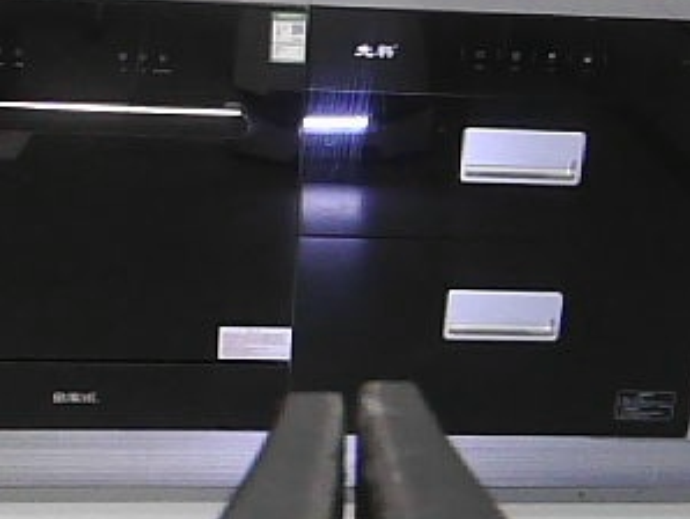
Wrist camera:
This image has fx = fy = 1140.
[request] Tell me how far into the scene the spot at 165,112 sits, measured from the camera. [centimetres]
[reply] 142.8
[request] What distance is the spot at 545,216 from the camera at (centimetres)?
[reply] 155.2
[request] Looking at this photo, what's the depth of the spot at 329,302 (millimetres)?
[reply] 1582
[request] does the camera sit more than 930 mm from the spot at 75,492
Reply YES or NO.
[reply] YES
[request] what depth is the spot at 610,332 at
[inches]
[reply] 64.5
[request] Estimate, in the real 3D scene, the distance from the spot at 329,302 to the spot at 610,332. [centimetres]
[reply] 39.9
